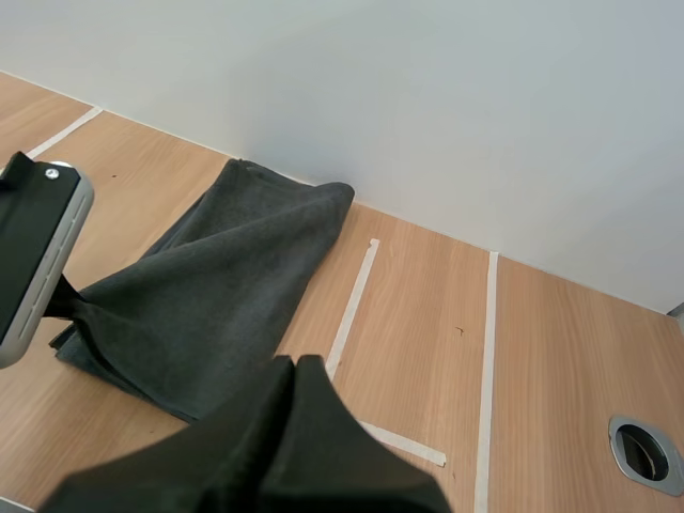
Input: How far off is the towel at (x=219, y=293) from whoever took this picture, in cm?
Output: ~42.7 centimetres
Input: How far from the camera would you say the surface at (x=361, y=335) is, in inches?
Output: ~17.7 inches
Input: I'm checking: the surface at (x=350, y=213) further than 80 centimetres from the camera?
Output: no
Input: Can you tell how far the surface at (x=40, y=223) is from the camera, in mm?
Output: ~223 millimetres
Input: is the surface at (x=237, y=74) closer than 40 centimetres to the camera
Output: no
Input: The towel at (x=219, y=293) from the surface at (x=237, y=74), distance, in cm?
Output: ~27.5 centimetres
